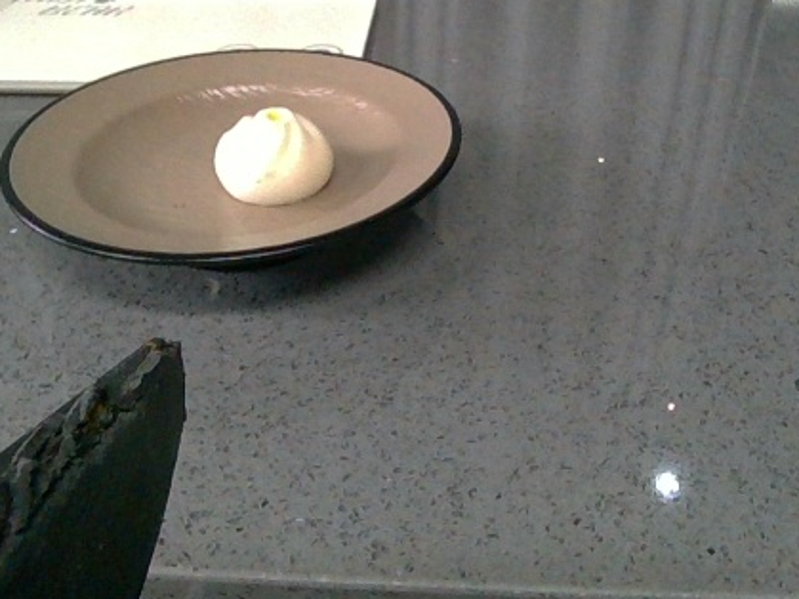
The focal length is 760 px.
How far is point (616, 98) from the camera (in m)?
0.539
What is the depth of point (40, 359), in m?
0.310
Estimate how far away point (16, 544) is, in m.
0.067
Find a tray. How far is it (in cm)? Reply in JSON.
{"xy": [29, 35], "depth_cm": 63.8}
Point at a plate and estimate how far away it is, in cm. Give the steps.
Pixel: (105, 172)
Edges: (0, 170), (459, 150)
Size in the image = √((459 - 0)² + (170 - 150)²) = 459 px
Physical size ≈ 21.3 cm
Depth = focal length × physical size / size in the image = 760 × 21.3 / 459 = 35.3 cm
